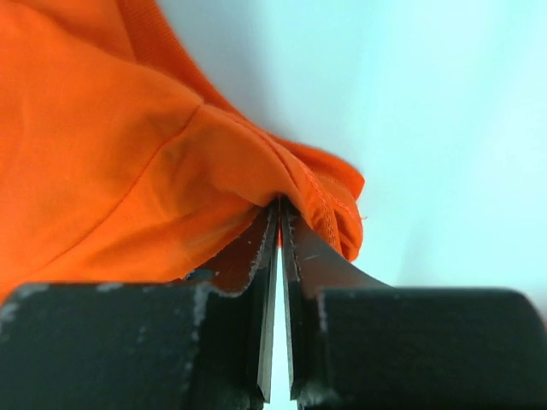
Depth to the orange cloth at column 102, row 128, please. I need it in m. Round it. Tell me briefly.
About 0.14 m.
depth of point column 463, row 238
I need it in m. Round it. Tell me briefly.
Maybe 0.18 m.
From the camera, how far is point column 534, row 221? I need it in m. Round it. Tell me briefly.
0.18 m, roughly.
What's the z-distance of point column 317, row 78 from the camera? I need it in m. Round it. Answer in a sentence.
I'd say 0.14 m.
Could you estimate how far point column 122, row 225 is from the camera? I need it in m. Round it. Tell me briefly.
Maybe 0.16 m.
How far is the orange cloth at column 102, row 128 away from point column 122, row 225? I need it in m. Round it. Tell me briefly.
0.05 m or so.
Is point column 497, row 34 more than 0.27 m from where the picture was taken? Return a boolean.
false
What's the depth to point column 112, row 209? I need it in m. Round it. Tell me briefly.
Around 0.16 m.
